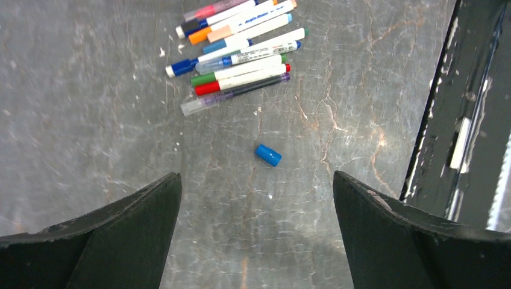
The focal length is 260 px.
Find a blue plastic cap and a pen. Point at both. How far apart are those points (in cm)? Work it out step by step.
Blue plastic cap: at (219, 44), depth ~ 32.3 cm
Pen: at (208, 102), depth ~ 31.9 cm
Offset in the image plane ~ 7.3 cm
Depth offset = 32.3 - 31.9 = 0.4 cm
Distance = sqrt(offset in the image plane**2 + depth offset**2) = sqrt(7.3**2 + 0.4**2) = 7.3 cm
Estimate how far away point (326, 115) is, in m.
0.336
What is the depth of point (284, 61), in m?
0.332
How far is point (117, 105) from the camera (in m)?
0.320
